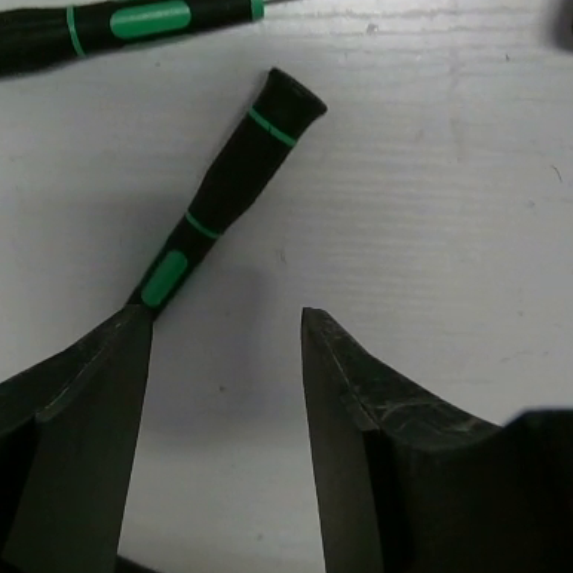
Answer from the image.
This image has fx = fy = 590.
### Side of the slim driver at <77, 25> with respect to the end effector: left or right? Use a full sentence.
In this image, the slim driver at <77, 25> sits on the gripper's left.

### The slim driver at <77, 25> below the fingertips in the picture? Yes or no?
No.

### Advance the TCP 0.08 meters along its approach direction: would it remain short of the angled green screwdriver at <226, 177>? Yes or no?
no

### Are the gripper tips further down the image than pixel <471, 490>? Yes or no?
No.

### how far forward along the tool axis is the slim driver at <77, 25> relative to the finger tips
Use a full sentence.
The forward offset of the slim driver at <77, 25> from the gripper's fingertips along the gripper's pointing direction is 5.9 centimeters.

